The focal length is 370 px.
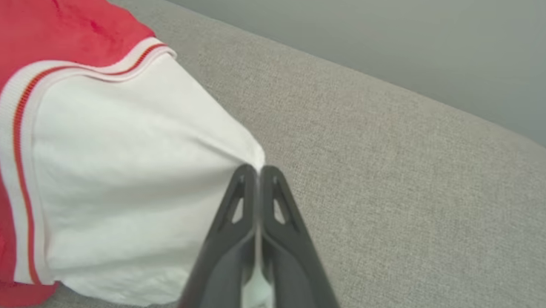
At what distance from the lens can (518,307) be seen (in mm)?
280

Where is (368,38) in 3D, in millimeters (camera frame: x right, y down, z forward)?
(137, -166, 530)

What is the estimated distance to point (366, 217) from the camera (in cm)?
28.5

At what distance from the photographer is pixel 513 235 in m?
0.311

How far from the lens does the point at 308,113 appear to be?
32.9cm

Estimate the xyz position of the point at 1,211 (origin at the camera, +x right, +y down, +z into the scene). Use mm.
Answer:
(-113, 24, 143)

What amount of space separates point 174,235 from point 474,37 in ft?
1.593

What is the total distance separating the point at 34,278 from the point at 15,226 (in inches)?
1.11

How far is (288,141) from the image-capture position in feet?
1.003

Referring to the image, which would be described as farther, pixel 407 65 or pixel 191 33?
pixel 407 65

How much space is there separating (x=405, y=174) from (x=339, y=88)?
10.4cm

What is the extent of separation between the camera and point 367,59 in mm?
559

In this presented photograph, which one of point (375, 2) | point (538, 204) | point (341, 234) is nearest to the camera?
point (341, 234)

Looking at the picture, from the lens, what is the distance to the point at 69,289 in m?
0.217

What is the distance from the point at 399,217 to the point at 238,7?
1.394ft

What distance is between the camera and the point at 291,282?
7.0 centimetres

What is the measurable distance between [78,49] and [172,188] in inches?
3.13

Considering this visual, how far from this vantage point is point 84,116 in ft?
0.377

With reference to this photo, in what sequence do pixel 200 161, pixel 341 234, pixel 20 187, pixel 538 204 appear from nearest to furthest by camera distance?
pixel 200 161
pixel 20 187
pixel 341 234
pixel 538 204

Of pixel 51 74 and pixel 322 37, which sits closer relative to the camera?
pixel 51 74

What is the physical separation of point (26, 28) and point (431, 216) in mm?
296

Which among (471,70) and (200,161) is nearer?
(200,161)

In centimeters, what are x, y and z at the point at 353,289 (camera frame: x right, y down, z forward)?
(5.4, 9.1, 25.5)
